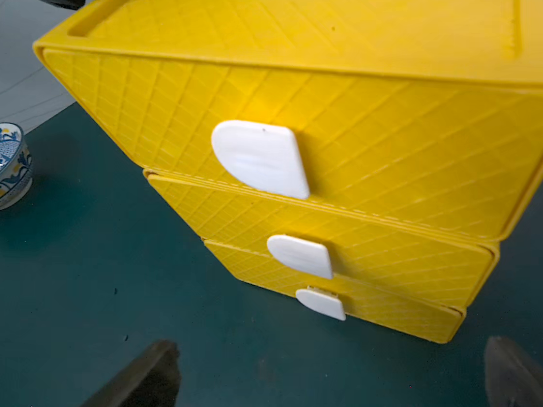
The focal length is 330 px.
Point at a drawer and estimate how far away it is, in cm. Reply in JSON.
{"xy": [422, 319], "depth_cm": 22.1}
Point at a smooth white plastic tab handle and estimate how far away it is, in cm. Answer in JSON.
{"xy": [257, 154], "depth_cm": 12.7}
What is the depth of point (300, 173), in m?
0.13
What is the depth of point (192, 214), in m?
0.20
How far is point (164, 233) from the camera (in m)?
0.35
